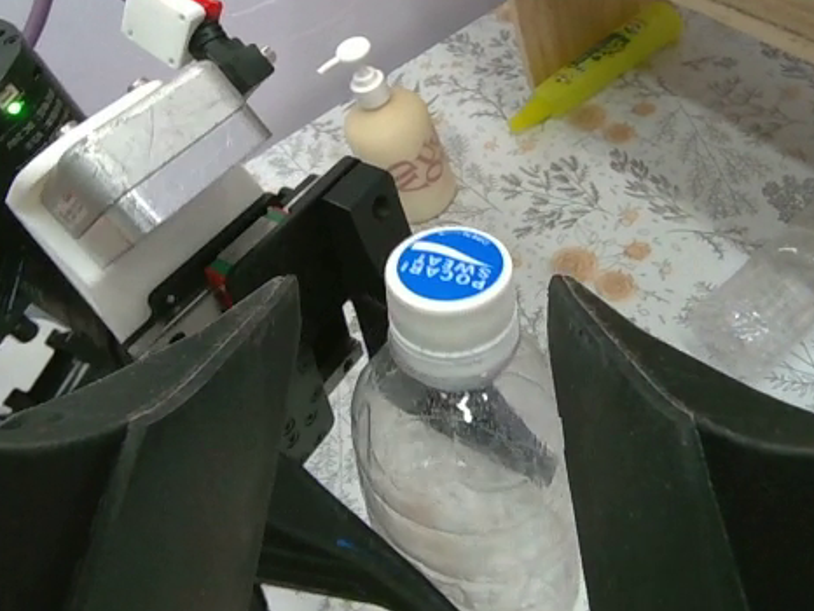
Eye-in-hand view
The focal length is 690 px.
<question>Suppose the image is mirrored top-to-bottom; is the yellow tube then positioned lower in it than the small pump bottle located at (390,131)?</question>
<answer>yes</answer>
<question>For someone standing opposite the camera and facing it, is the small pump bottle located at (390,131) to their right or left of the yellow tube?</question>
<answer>right</answer>
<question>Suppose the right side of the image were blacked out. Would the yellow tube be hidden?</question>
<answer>yes</answer>
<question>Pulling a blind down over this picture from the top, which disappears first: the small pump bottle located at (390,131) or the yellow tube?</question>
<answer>the yellow tube</answer>
